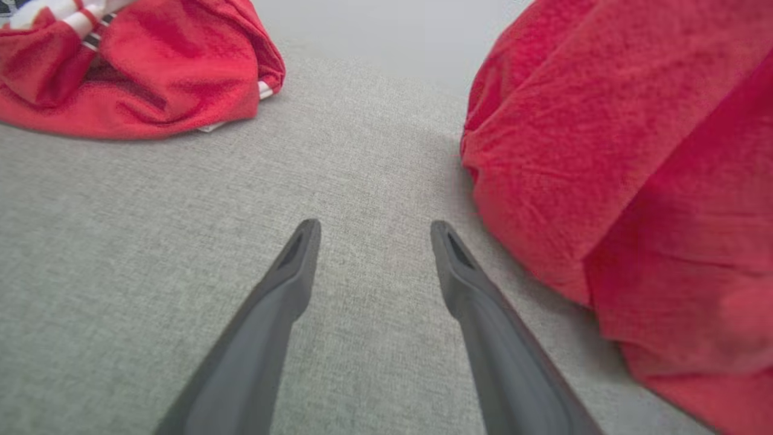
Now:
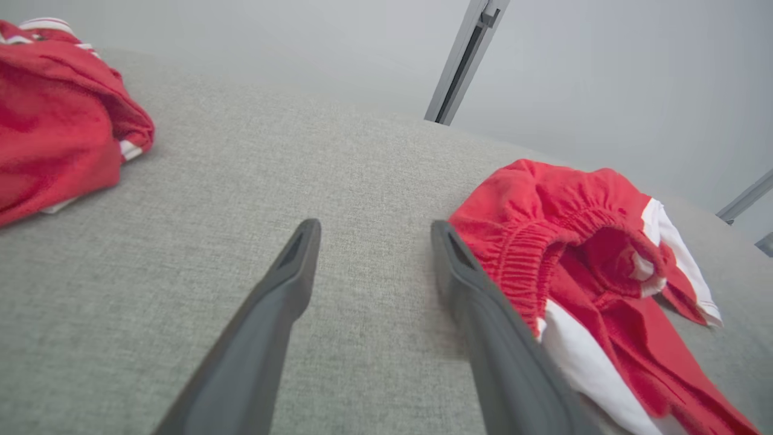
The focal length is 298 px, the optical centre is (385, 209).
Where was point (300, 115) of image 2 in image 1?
[391, 83]
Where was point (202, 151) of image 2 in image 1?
[316, 101]
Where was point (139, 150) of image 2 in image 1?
[270, 91]
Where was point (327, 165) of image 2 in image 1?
[421, 128]
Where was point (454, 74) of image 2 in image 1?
hidden
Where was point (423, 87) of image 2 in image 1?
hidden
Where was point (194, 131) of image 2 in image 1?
[306, 84]
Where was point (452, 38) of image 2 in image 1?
hidden
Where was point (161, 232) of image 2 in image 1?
[295, 161]
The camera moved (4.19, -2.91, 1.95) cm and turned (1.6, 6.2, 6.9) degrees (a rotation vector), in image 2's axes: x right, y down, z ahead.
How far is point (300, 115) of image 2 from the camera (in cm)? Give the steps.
Same point in image 1: (391, 83)
Lens distortion: small
Corrected for the turn = (391, 83) rotated by (-1.6, -6.2, -6.9) degrees = (344, 94)
Parallax in x = 344 - 300 = 44 px
Pixels from centre = 344 - 385 = -41 px
Depth = (focal length × move right - pixels from centre × move ahead) / parallax = (298 × 4.19 - (-41) × 1.95) / 44 = (1248.62 - (-79.95)) / 44 = 1328.57 / 44 = 30.2 cm
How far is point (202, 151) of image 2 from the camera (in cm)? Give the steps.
Same point in image 1: (316, 101)
Lens distortion: small
Corrected for the turn = (316, 101) rotated by (-1.6, -6.2, -6.9) degrees = (269, 118)
Parallax in x = 269 - 202 = 67 px
Pixels from centre = 269 - 385 = -116 px
Depth = (focal length × move right - pixels from centre × move ahead) / parallax = (298 × 4.19 - (-116) × 1.95) / 67 = (1248.62 - (-226.2)) / 67 = 1474.82 / 67 = 22.0 cm
